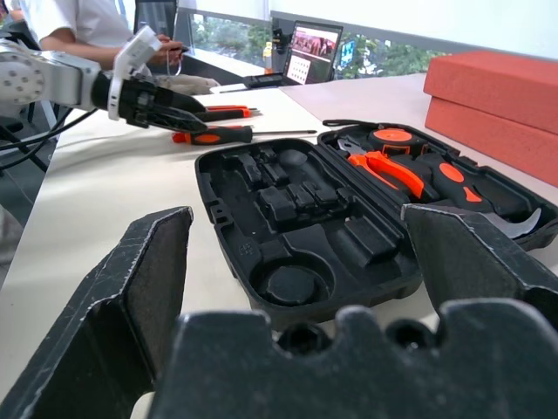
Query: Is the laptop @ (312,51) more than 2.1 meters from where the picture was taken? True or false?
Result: false
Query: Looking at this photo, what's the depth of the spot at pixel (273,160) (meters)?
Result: 0.396 meters
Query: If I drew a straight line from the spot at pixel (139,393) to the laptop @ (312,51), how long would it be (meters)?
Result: 1.075 meters
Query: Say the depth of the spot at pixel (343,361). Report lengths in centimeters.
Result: 4.2 centimeters
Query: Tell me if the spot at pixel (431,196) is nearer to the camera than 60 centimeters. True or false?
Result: true
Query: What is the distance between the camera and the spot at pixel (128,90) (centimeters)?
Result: 40.4 centimeters
